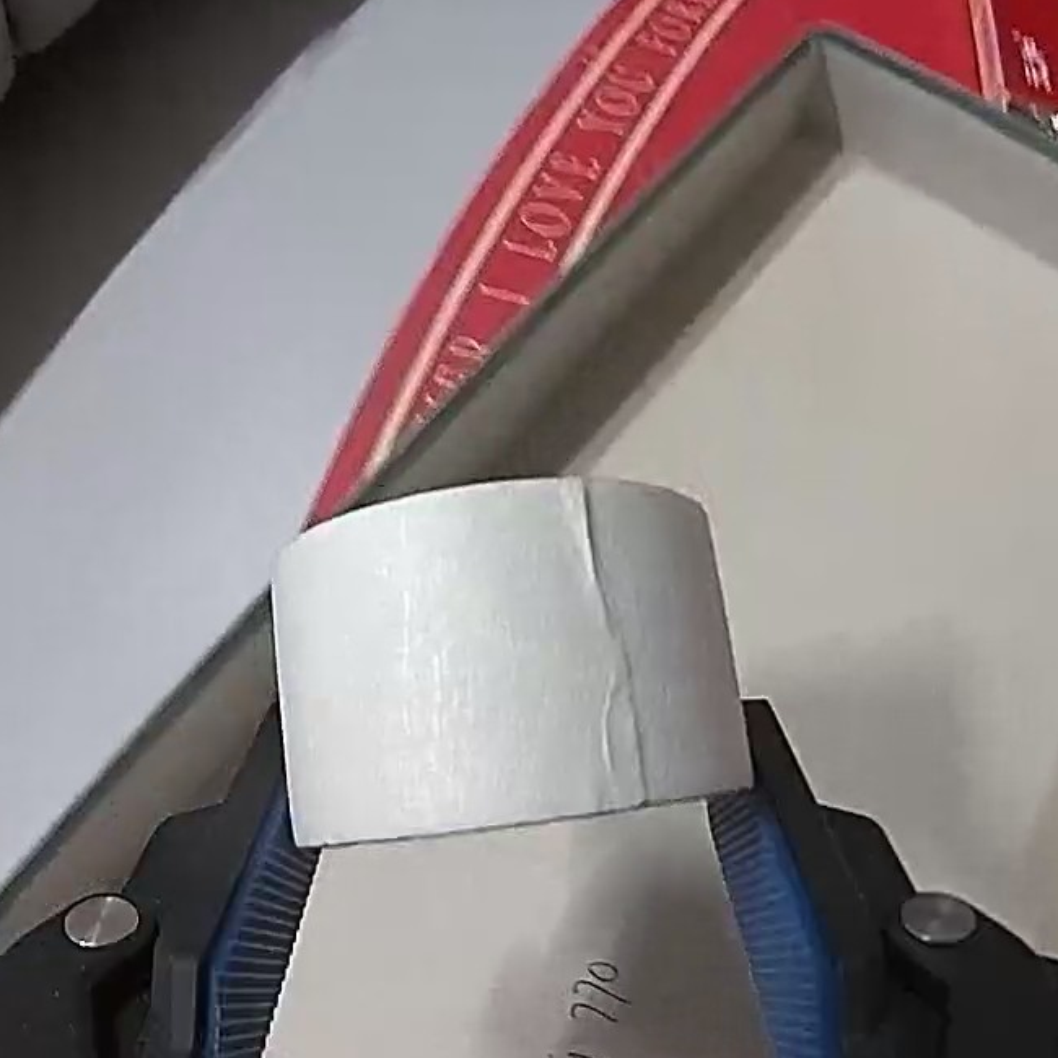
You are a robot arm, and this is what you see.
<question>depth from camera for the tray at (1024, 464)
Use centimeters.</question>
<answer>20.0 centimeters, roughly.</answer>
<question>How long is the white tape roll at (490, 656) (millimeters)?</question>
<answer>close to 42 millimeters</answer>
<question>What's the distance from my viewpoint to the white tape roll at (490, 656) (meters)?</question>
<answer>Approximately 0.080 meters.</answer>
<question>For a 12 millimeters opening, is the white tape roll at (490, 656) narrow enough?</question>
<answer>No</answer>
